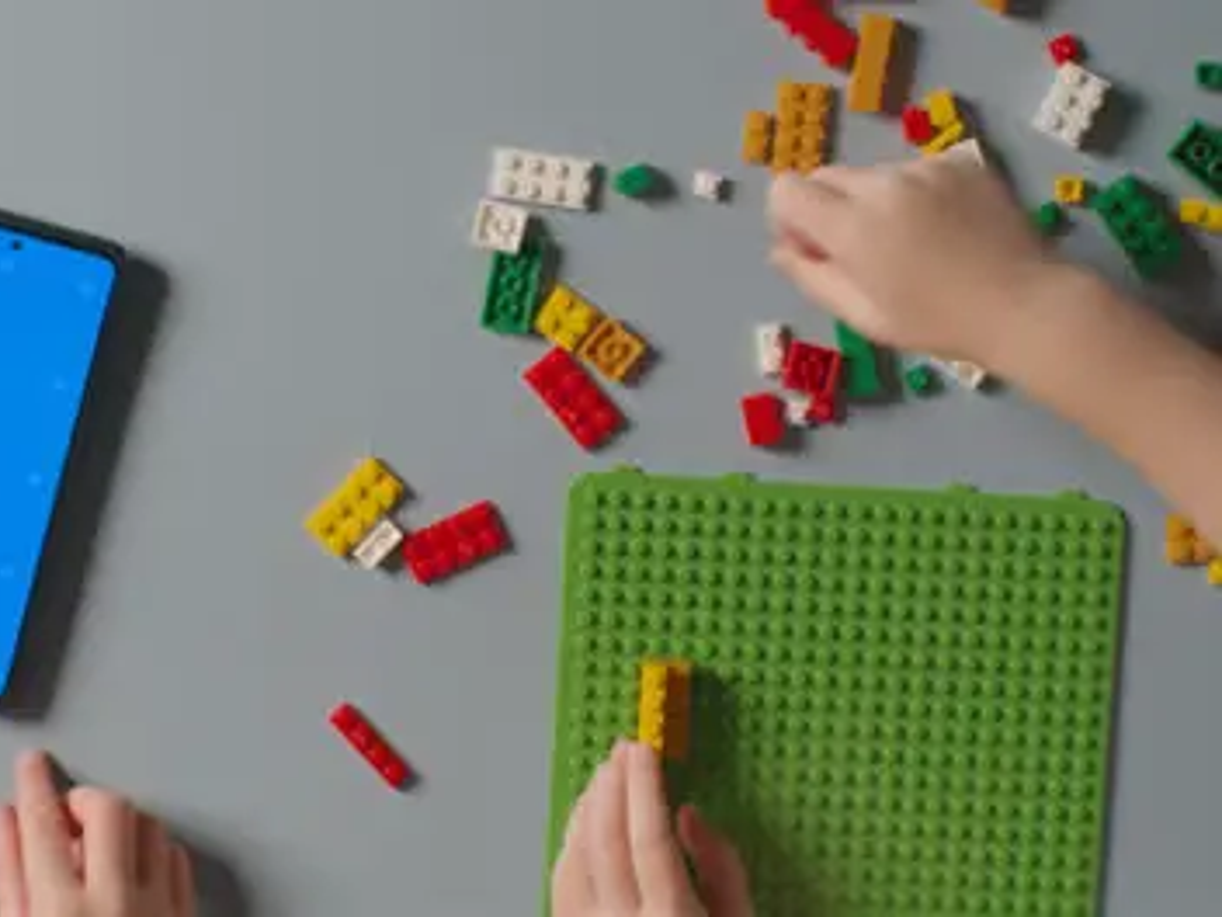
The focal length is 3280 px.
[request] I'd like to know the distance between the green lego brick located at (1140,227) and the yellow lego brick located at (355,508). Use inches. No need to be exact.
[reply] 10in.
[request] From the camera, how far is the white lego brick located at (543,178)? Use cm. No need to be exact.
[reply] 101cm.
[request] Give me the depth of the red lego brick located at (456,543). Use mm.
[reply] 1016mm.
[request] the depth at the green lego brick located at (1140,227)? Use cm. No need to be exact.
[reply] 100cm.
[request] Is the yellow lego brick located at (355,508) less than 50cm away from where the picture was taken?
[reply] Nope.
